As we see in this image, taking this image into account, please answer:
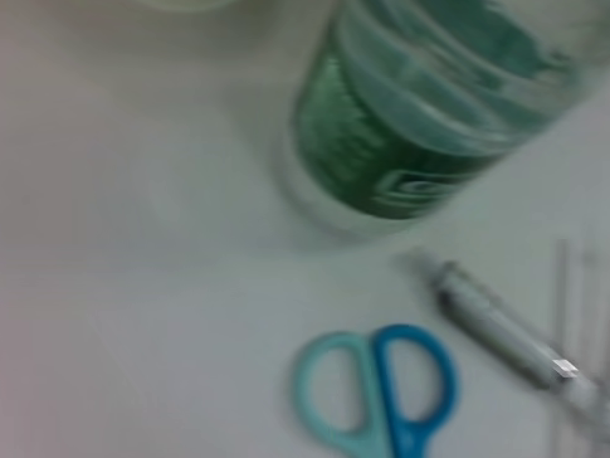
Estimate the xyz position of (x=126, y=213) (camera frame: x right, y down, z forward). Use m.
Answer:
(-0.055, -0.005, 0.239)

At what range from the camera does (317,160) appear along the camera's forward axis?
0.720ft

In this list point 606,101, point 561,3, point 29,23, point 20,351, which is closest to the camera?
point 561,3

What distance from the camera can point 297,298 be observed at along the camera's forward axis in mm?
244

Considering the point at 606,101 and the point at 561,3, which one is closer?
the point at 561,3

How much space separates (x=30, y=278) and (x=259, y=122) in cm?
8.8

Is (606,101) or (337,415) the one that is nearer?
(337,415)

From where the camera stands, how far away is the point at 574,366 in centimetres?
25.5

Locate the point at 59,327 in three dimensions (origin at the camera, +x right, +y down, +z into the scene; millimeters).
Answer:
(-71, 29, 225)

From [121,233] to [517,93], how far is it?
131 mm

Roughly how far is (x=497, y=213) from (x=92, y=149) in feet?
0.46

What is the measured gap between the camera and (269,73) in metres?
0.27

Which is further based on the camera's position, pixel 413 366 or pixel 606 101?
pixel 606 101

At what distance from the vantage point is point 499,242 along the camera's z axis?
26.7cm

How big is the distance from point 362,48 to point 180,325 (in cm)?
10.5

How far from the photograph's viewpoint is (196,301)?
0.777 feet

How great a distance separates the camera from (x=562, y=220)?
0.28 m

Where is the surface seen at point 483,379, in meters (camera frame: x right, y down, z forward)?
(0.058, 0.049, 0.251)

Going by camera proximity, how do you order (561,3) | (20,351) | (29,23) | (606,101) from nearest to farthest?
(561,3) → (20,351) → (29,23) → (606,101)

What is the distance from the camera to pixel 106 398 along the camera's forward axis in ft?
0.73

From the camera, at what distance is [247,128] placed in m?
0.26

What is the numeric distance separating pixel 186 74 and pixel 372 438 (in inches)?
5.21

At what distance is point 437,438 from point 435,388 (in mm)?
15
